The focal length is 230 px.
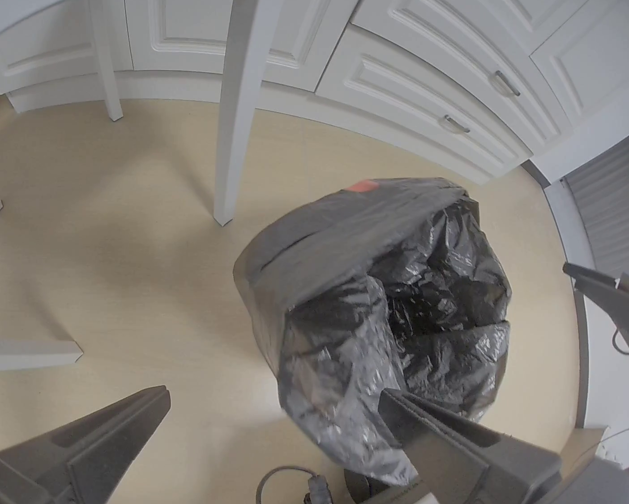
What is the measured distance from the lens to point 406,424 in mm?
71

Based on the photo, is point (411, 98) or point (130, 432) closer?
point (130, 432)

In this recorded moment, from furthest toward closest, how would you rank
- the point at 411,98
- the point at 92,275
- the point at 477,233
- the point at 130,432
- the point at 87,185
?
1. the point at 411,98
2. the point at 87,185
3. the point at 92,275
4. the point at 477,233
5. the point at 130,432

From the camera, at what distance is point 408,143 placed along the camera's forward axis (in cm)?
67.6

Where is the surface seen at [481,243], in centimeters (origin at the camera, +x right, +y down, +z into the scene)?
(17.4, -1.3, 22.0)

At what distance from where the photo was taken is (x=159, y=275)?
0.309m

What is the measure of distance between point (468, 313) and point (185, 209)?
1.430 feet

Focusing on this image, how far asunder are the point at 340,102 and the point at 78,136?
23.96 inches

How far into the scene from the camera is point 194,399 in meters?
0.269

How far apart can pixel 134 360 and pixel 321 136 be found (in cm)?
61.8

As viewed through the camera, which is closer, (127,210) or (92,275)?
(92,275)

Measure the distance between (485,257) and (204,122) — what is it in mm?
558

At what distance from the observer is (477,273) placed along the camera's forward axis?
0.217 meters

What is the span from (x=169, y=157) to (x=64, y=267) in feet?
0.924

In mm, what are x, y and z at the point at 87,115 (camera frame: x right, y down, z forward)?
(-501, -343, 337)

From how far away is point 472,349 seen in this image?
204mm

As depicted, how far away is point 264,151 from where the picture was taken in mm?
481

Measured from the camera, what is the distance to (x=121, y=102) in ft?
1.255

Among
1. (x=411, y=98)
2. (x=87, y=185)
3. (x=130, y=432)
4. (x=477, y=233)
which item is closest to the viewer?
(x=130, y=432)

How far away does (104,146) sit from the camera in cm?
33.5

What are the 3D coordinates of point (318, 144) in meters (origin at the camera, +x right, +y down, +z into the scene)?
(0.017, -0.264, 0.555)

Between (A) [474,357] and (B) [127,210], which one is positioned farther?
(B) [127,210]

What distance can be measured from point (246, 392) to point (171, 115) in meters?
0.585
